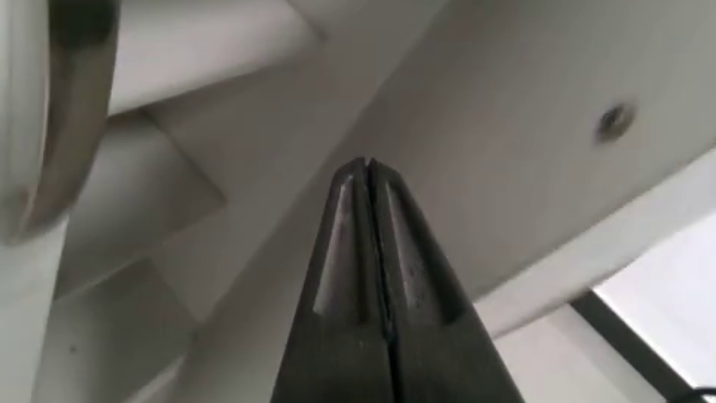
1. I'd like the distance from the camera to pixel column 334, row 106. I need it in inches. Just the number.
14.6
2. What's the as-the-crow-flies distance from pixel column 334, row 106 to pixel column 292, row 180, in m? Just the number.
0.085
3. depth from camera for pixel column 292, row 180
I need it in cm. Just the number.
42.2
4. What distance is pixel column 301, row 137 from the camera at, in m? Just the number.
0.396
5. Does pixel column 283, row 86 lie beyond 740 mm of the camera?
No
